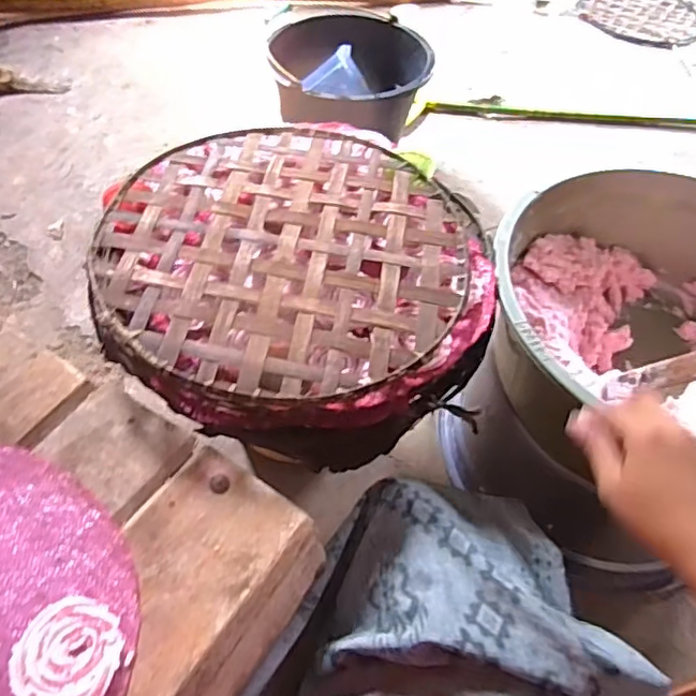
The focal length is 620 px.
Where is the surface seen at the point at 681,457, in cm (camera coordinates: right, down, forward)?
(21.7, 7.0, 43.2)

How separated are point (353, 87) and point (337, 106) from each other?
0.096 metres

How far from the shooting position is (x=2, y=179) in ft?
4.097

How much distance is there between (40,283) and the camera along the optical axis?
1090 mm

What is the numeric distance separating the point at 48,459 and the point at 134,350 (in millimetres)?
122

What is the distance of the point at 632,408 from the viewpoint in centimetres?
48.6

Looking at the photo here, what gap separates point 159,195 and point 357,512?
1.301ft

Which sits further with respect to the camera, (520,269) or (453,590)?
(520,269)

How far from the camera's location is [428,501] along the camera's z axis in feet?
1.951

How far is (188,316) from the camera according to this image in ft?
1.883

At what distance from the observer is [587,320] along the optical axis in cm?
80.4

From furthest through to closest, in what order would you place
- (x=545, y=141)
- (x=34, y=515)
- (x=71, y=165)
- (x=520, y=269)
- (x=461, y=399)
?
1. (x=545, y=141)
2. (x=71, y=165)
3. (x=461, y=399)
4. (x=520, y=269)
5. (x=34, y=515)

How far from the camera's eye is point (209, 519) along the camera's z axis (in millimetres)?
523

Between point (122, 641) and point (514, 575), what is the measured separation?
0.313 m

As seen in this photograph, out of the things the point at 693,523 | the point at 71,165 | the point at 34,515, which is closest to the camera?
the point at 693,523

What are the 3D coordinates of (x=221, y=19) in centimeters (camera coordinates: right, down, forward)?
(-36.5, -94.7, 170.2)

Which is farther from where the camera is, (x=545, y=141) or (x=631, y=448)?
(x=545, y=141)

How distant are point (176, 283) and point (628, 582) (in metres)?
0.725

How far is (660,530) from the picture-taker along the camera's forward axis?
1.388 ft

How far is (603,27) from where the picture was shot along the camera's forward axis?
1762mm

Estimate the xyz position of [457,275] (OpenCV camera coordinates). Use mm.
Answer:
(112, -77, 647)

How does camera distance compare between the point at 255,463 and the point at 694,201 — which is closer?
the point at 694,201

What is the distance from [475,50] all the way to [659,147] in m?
0.621
